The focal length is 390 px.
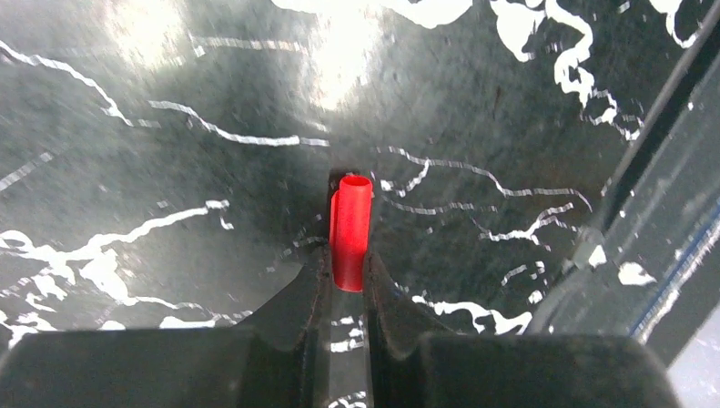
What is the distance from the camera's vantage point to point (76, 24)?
0.326 ft

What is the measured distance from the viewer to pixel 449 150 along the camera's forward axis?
0.146m

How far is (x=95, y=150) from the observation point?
0.369 feet

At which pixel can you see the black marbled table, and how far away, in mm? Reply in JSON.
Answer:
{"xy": [157, 98], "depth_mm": 112}

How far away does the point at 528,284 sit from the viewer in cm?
19.0

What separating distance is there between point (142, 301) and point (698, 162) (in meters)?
0.252

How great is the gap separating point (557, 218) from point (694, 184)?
3.21 inches

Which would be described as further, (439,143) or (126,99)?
(439,143)

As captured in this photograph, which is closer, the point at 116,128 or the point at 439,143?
the point at 116,128

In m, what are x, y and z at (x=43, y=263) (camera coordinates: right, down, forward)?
(-0.101, 0.019, 0.122)

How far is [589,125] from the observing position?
0.160 meters

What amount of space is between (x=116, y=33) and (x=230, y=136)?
39mm

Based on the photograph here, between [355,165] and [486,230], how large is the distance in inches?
2.66

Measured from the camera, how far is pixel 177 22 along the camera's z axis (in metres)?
0.106

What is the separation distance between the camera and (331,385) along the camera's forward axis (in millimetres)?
181

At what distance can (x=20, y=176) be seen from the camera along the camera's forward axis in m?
0.110

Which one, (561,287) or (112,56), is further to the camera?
(561,287)

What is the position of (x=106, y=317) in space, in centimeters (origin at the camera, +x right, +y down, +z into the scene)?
(-9.0, 4.0, 13.5)
